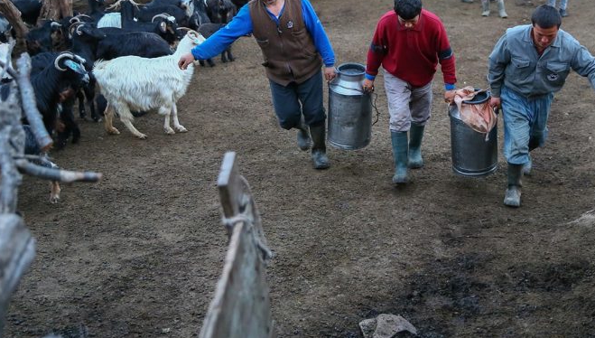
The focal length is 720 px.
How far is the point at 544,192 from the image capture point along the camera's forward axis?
596 cm

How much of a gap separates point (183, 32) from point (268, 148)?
3337mm

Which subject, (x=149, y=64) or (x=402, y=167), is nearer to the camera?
(x=402, y=167)

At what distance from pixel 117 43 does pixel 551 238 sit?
581cm

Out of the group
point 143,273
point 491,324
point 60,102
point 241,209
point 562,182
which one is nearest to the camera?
point 241,209

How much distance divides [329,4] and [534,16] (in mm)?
8147

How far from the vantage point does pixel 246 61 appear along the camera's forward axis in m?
10.2

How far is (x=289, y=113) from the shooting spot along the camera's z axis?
628 centimetres

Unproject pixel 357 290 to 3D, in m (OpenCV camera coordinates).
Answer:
(0.39, 0.80, 4.76)

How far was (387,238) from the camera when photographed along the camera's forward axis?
5.38m

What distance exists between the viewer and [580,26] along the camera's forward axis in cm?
1069

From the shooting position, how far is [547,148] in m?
6.82

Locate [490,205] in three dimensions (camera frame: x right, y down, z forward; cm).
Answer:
(154, 29, 578)

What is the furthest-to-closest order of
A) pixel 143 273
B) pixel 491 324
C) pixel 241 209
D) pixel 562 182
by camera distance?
pixel 562 182 > pixel 143 273 > pixel 491 324 > pixel 241 209

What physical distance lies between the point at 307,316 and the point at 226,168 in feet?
6.88

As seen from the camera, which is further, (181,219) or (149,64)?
(149,64)

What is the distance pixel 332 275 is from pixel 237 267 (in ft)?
8.21

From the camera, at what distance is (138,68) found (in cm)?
768

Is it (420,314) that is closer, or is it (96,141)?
(420,314)

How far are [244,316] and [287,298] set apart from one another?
2.15m

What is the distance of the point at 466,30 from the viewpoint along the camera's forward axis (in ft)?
35.9

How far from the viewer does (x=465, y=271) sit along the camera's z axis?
4889mm

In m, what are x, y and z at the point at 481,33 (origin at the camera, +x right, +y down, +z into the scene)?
(2.73, -2.00, 10.72)
